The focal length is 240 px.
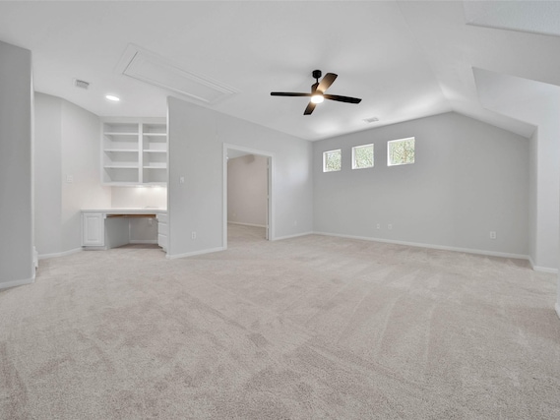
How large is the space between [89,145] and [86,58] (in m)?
2.36

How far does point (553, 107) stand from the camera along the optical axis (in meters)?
2.92

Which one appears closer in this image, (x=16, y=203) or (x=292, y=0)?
(x=292, y=0)

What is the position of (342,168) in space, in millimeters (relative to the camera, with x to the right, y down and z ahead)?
(1736, -1124, 6314)

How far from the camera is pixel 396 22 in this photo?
2266 millimetres

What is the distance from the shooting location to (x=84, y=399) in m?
1.20

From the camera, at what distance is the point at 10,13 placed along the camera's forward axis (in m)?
2.37

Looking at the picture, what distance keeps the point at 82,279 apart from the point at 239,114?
3772 mm

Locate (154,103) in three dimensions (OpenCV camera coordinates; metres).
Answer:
(-2.26, -1.92, 4.40)

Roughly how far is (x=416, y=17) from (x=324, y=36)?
880 mm

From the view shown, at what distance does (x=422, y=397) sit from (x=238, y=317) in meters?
1.36

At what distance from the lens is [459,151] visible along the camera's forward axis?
14.5 ft

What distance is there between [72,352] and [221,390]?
1091mm

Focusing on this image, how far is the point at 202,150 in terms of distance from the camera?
180 inches

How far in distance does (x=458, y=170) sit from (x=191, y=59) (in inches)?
196

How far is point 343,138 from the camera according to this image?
20.6 ft

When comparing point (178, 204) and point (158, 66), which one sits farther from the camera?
point (178, 204)

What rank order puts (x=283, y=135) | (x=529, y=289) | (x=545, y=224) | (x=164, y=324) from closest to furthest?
1. (x=164, y=324)
2. (x=529, y=289)
3. (x=545, y=224)
4. (x=283, y=135)

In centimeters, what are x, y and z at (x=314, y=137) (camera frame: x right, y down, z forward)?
(99, -204, 656)

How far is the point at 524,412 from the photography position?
102 cm

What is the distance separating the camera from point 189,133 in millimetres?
4411

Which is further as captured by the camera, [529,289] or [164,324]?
[529,289]

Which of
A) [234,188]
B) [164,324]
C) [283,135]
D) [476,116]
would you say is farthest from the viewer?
[234,188]
